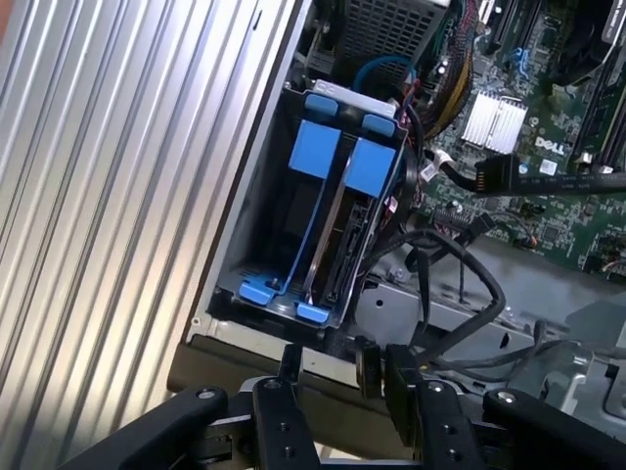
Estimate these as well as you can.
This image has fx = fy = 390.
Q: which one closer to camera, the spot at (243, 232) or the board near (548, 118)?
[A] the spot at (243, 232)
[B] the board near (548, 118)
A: A
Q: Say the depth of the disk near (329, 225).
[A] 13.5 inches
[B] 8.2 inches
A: B
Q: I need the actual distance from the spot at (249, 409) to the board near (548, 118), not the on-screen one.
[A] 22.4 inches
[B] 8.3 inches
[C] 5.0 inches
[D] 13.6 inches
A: D
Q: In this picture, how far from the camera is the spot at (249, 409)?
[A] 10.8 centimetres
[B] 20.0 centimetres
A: A
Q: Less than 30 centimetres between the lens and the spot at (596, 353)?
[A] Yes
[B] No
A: A
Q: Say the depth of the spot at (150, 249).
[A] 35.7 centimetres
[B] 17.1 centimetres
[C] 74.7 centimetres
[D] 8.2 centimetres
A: A
